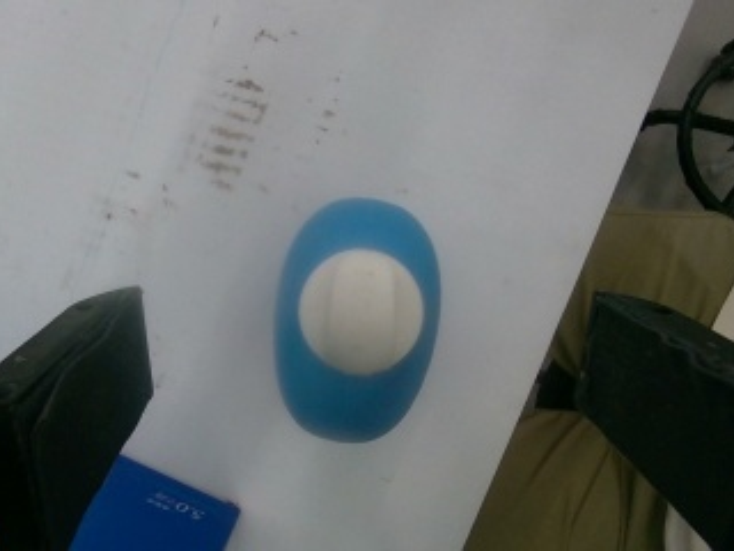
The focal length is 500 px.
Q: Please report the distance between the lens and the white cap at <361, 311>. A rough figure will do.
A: Approximately 13 cm.
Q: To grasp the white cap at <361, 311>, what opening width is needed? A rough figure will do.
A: Just about 3 cm.
